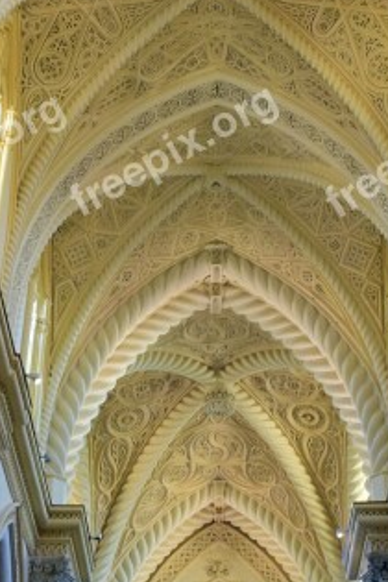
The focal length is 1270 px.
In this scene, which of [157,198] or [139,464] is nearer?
[157,198]

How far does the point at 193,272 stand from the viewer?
18431 millimetres

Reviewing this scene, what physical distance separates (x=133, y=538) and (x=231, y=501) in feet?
6.69

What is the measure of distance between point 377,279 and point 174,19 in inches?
187

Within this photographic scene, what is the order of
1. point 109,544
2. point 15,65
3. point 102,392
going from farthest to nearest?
point 109,544 → point 102,392 → point 15,65

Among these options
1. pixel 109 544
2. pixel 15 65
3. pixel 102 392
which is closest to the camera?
pixel 15 65

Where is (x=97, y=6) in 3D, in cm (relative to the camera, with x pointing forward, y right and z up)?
(1493, -115, 337)

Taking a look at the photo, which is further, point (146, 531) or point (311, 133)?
point (146, 531)

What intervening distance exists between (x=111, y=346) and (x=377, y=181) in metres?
4.70

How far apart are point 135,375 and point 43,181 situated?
7.71 metres

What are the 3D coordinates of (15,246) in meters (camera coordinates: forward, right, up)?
(14.40, -2.01, 0.50)

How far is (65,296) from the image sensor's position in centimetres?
1757

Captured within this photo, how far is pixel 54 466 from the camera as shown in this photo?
655 inches

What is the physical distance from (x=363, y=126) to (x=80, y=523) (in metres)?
6.00

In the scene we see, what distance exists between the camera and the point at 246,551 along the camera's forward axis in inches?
1011

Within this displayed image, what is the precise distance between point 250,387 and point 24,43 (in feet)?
31.4

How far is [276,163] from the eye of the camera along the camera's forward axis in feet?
56.3

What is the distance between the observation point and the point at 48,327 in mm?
17189

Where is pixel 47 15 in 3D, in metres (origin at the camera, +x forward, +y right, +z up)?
(14.81, -1.73, 3.23)

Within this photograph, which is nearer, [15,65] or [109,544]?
[15,65]

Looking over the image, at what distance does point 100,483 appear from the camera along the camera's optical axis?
2255 centimetres

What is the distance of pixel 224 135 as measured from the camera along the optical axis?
17.0 m

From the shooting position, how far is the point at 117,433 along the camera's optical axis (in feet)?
74.7
